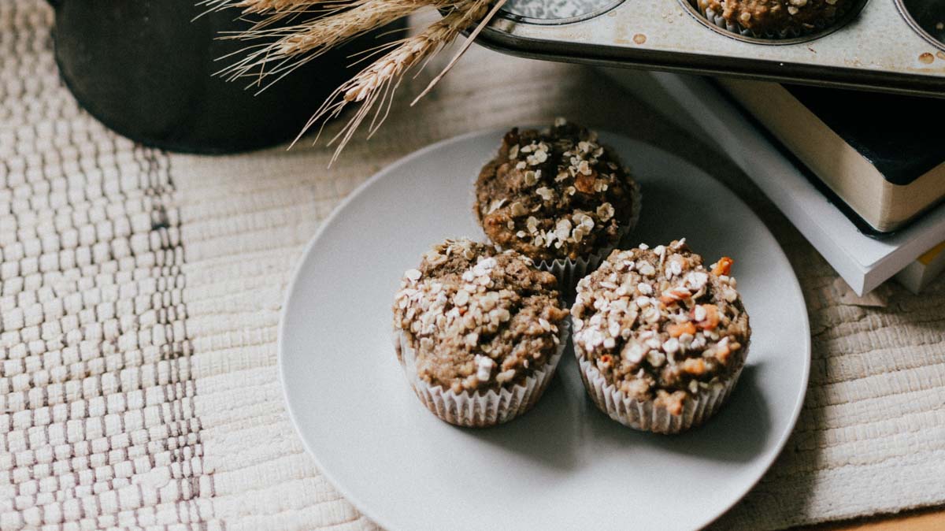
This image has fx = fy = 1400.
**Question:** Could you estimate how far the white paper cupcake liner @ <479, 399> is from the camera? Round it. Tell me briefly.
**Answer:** Estimated at 55 cm.

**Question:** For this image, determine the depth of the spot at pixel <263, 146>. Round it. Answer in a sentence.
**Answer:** That's 69 cm.

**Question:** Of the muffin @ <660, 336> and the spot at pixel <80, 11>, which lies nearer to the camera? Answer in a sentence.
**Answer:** That's the muffin @ <660, 336>.

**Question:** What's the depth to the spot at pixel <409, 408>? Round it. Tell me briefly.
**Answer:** Roughly 58 cm.

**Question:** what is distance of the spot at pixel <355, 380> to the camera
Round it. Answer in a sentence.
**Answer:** It's about 59 cm away.

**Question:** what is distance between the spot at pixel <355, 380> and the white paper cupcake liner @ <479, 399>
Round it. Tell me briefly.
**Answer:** Around 6 cm.

